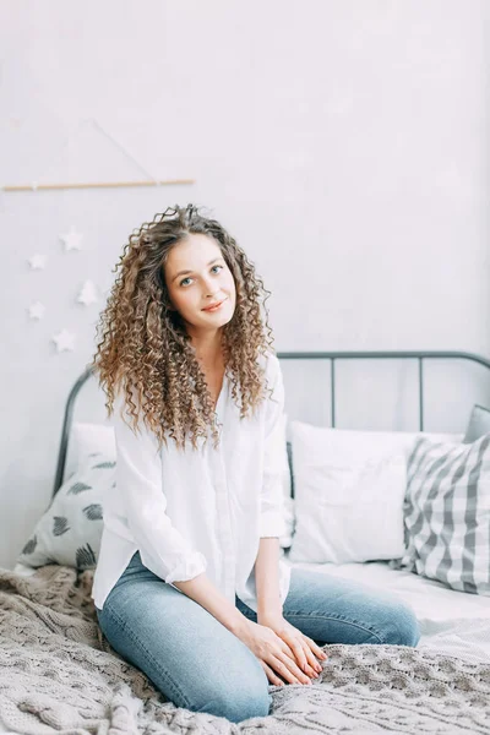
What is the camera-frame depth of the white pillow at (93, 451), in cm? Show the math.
Edges: (78, 422), (78, 471)
Actual span across the line of sight ≈ 14.6 cm
Span in pixels = 471 − 422 = 49 px
Focal length ≈ 810 px
Distance from the camera = focal length × actual span / span in pixels = 810 × 14.6 / 49 = 241.3 cm
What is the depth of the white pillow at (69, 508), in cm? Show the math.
Edges: (98, 455), (75, 569)
Actual span across the line of sight ≈ 31.1 cm
Span in pixels = √((98 − 75)² + (569 − 455)²) = 116 px
Distance from the camera = focal length × actual span / span in pixels = 810 × 31.1 / 116 = 217.2 cm
